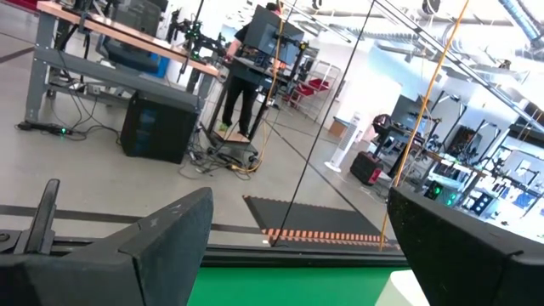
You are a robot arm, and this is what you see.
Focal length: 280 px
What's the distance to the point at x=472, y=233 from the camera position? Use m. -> About 0.067 metres.
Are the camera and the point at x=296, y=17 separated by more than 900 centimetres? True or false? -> false
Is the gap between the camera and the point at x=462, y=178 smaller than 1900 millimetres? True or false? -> false
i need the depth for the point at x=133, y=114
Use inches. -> Approximately 80.0 inches.
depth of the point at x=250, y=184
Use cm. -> I'd say 255.1 centimetres.
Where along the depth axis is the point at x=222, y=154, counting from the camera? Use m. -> Its depth is about 2.832 metres.
